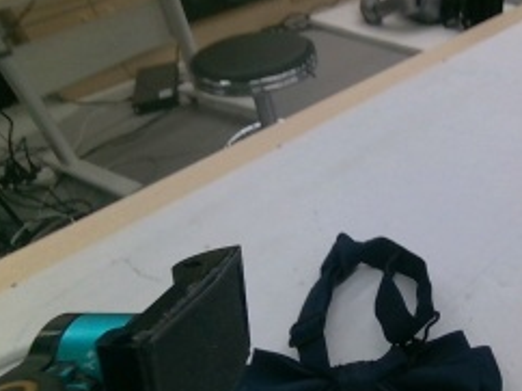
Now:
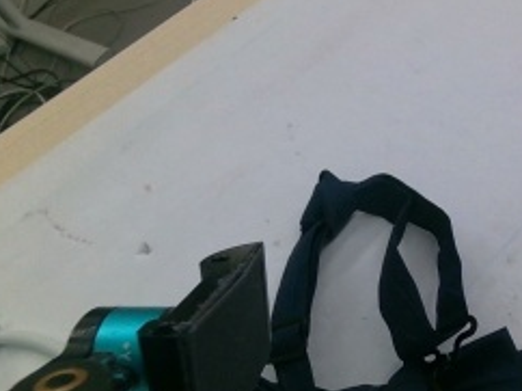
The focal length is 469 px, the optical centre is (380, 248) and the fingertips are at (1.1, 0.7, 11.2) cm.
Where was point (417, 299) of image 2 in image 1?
[402, 303]
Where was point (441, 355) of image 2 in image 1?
[416, 340]
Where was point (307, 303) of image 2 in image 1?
[324, 307]
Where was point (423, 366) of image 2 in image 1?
[405, 347]
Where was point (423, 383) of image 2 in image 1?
[404, 356]
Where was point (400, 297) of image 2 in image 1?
[390, 303]
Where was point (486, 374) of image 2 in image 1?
[448, 357]
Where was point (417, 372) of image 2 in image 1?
[400, 351]
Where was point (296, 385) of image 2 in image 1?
[314, 359]
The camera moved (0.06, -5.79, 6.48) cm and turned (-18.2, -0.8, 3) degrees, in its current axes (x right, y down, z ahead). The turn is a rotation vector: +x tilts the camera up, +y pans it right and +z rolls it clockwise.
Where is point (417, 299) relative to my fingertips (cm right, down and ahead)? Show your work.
Same point in image 1: (402, 303)
Lens distortion: small
Without the rotation = (402, 303) rotated by (18.2, 0.8, -3) degrees = (408, 151)
Parallax in y = 151 - 299 = -148 px
Pixels from centre = 151 - 248 = -97 px
Depth = (focal length · move down - pixels from centre · move ahead) / parallax = (469 · (-5.79) - (-97) · 6.48) / (-148) = (-2715.51 - (-628.56)) / (-148) = -2086.95 / (-148) = 14.1 cm
Right of the camera = (x - centre x) · depth / focal length = (417 - 380) · 14.1 / 469 = 1.1 cm
Down from the camera = (y - centre y) · depth / focal length = (299 - 248) · 14.1 / 469 = 1.5 cm
Offset = (right, down, depth) - fingertips = (1.1, 1.5, 14.1) - (1.1, 0.7, 11.2) = (0.0, 0.8, 2.9) cm
If I closed now, would that point be between the fingertips? no
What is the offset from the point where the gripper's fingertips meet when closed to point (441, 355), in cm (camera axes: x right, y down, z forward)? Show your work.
Same point in image 1: (416, 340)
Lens distortion: small
Without the rotation = (416, 340) rotated by (18.2, 0.8, -3) degrees = (423, 187)
Parallax in y = 187 - 355 = -168 px
Pixels from centre = 187 - 248 = -61 px
Depth = (focal length · move down - pixels from centre · move ahead) / parallax = (469 · (-5.79) - (-61) · 6.48) / (-168) = (-2715.51 - (-395.28)) / (-168) = -2320.23 / (-168) = 13.8 cm
Right of the camera = (x - centre x) · depth / focal length = (441 - 380) · 13.8 / 469 = 1.8 cm
Down from the camera = (y - centre y) · depth / focal length = (355 - 248) · 13.8 / 469 = 3.1 cm
Offset = (right, down, depth) - fingertips = (1.8, 3.1, 13.8) - (1.1, 0.7, 11.2) = (0.7, 2.4, 2.6) cm
If I closed now, would that point be between the fingertips? no
